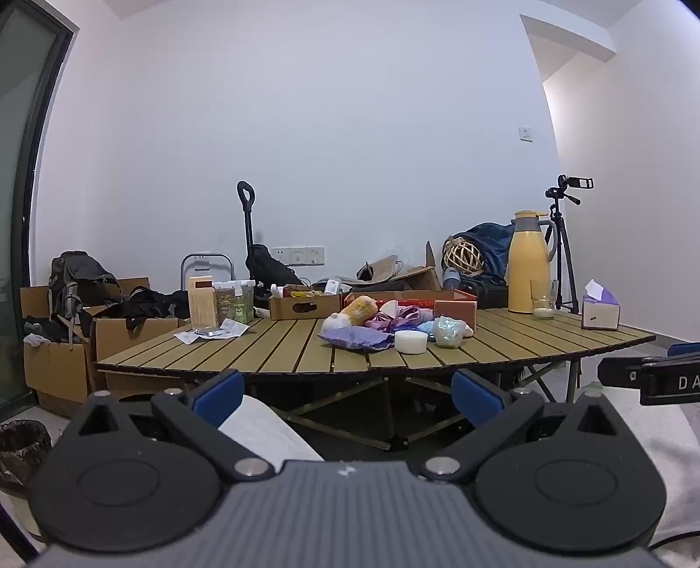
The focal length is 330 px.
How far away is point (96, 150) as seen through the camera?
4.814 ft

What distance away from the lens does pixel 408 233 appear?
156.4 centimetres

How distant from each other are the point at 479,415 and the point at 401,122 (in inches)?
67.29

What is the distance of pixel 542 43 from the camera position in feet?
6.28

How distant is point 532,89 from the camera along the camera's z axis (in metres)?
1.50

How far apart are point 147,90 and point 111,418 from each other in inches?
88.08

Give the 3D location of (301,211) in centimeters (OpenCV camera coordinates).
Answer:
(-22.9, -39.4, 155.5)

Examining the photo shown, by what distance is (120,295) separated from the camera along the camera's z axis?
1.44m

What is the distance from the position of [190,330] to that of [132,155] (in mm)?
1403

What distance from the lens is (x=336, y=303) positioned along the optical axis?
0.98m

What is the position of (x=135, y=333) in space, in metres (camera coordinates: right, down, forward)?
(-0.726, 0.141, 0.937)

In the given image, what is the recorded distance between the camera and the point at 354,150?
1534 mm

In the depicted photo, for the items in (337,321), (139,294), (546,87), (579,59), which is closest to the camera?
(337,321)

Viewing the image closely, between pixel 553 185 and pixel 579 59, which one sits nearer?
pixel 553 185

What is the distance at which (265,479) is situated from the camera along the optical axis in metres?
0.06

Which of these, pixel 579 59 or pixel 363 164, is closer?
pixel 363 164

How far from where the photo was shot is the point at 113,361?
512 millimetres

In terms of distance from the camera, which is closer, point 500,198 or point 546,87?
point 500,198

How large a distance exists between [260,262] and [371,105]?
3.292ft

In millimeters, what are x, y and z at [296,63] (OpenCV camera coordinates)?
(-290, -1283, 1488)

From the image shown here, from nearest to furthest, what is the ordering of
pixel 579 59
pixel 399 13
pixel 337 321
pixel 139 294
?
pixel 337 321 → pixel 139 294 → pixel 399 13 → pixel 579 59

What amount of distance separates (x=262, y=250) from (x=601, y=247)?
262.7cm

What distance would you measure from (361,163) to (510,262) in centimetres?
93.4
